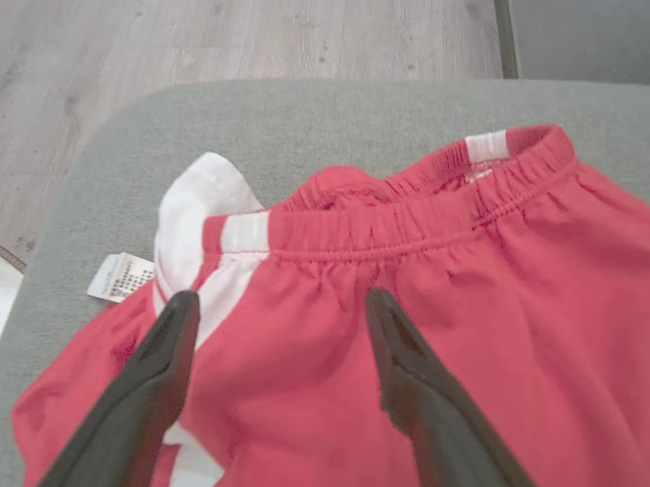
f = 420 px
The camera is separated from the surface at (381, 167) by 0.263 m.
Seen from the camera, the elastic waistband at (400, 229) lies at a depth of 0.197 m.
distance from the white label at (122, 276) to the elastic waistband at (400, 229) is roughly 0.156 m
The depth of the white label at (122, 276) is 0.229 m.
The range from the camera to the surface at (382, 58) is 0.851 m.
From where the picture was taken, the surface at (269, 170) is about 0.265 m away.
